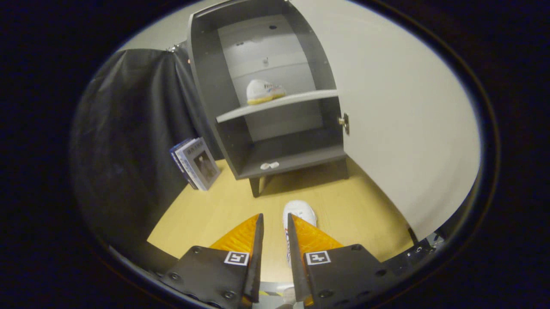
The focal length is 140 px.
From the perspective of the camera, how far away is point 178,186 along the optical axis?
0.666m

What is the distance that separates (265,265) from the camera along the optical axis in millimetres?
256

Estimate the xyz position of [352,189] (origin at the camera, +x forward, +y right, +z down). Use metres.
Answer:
(0.411, 0.242, 0.113)

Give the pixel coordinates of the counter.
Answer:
[206, 214]

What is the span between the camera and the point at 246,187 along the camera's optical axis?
0.552 metres

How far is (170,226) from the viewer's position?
39.3 cm

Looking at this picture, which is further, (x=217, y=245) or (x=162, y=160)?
(x=162, y=160)

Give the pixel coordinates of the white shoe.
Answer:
(299,213)

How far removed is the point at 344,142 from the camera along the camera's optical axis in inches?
14.67

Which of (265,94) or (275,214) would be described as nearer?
(265,94)

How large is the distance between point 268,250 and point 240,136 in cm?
43.9

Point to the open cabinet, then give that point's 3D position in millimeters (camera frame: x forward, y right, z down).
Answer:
(210, 77), at (308, -201, -279)

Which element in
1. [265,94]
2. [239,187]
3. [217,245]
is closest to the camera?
[217,245]

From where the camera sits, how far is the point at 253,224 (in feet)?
0.373

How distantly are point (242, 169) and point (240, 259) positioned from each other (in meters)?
0.396

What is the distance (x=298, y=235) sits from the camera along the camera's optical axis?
9.7 centimetres

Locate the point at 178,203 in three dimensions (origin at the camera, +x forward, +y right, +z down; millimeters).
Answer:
(532, -492, 245)

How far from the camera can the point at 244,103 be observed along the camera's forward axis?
55.4 cm

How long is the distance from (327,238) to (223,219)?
43.3 centimetres

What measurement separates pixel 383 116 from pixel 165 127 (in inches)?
38.43
